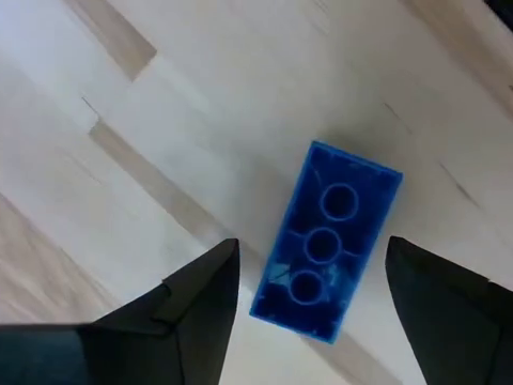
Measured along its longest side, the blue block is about 6.4 cm.
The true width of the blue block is 3.2 cm.
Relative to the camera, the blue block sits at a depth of 11.7 cm.
